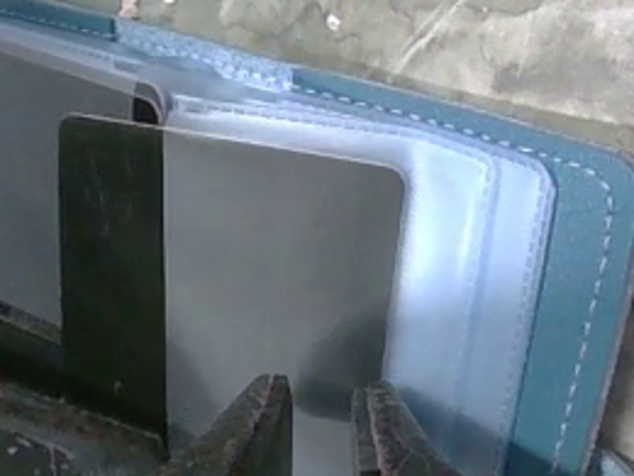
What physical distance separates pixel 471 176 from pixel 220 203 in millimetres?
39

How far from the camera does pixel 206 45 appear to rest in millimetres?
161

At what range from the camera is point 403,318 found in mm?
138

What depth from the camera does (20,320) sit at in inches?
6.57

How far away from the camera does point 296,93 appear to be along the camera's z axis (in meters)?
0.144

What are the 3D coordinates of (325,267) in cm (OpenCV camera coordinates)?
(0.1, 0.4, 14.1)

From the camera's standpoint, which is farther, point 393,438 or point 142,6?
point 142,6

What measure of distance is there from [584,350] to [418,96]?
0.138 feet

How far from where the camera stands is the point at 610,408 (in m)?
0.129

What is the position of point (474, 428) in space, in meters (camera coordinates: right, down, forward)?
(0.023, 0.027, 0.135)

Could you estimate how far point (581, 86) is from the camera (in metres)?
0.121

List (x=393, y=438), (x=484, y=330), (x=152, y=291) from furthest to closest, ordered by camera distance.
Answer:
(x=152, y=291), (x=484, y=330), (x=393, y=438)

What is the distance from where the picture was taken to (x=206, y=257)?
148 millimetres

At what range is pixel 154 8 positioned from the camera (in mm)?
169

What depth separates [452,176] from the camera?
0.419ft

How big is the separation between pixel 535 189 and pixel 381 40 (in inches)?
1.34

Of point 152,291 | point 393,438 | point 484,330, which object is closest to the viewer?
point 393,438

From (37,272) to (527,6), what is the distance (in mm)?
113

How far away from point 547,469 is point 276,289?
47 mm

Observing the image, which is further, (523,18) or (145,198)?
(145,198)

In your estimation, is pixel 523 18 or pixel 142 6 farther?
pixel 142 6

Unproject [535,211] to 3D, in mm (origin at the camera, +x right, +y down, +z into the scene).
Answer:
(28, -3, 122)

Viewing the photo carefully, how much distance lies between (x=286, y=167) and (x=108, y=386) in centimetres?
5.0
